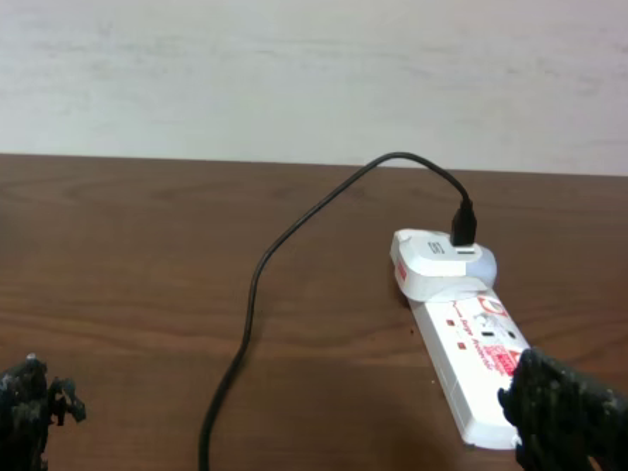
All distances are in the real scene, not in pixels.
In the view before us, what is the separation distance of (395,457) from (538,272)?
0.259 m

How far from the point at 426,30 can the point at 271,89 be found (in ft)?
0.640

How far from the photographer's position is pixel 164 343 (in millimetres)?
327

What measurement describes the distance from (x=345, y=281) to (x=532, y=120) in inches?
15.00

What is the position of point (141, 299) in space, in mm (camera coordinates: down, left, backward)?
(53, 142, -365)

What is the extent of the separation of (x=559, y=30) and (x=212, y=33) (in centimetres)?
40.7

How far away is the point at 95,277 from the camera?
1.259 ft

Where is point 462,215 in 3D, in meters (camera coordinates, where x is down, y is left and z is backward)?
(-0.015, -0.108, -0.350)

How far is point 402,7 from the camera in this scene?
53.4 centimetres

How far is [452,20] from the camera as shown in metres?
0.546

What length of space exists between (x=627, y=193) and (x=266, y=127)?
47.0cm

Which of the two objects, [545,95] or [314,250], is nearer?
[314,250]

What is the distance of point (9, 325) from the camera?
32.7 centimetres

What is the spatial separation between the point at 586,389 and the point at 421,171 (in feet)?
1.862

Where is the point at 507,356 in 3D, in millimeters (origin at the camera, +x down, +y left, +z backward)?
(79, -125, -312)

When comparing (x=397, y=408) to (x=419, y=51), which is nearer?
(x=397, y=408)

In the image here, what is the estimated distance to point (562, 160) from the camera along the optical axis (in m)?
0.653

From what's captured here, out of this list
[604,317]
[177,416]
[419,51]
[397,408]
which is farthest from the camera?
[419,51]

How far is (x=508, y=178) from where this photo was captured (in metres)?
0.635

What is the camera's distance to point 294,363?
323mm

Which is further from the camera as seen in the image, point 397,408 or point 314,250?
point 314,250

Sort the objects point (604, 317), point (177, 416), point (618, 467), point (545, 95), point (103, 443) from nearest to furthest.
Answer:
point (618, 467), point (103, 443), point (177, 416), point (604, 317), point (545, 95)

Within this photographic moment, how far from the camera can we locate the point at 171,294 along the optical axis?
0.374 meters
